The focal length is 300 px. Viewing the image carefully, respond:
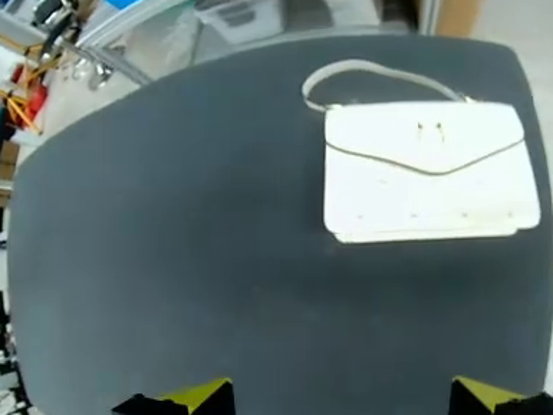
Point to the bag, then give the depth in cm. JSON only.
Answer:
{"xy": [428, 171], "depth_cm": 23.7}

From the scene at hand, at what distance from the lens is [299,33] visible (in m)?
1.16

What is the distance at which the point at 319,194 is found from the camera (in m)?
0.33

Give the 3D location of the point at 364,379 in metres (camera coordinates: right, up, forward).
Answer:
(0.088, -0.181, 0.274)

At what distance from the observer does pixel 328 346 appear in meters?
0.29

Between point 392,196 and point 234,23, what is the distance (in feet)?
3.82

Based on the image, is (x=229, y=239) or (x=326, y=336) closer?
(x=326, y=336)

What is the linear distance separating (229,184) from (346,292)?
0.618ft

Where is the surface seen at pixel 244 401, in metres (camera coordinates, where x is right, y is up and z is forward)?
(-0.049, -0.231, 0.317)

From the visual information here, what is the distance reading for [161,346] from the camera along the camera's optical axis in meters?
0.37

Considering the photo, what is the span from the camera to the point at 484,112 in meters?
0.23

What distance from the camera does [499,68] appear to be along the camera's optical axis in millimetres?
284

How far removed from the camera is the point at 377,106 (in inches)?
10.68

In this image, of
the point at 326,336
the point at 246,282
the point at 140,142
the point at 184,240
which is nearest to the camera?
the point at 326,336

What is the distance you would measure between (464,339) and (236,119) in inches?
14.73

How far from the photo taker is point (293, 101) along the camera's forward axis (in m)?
0.36

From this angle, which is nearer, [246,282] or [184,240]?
[246,282]

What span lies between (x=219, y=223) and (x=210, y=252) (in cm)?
3.6
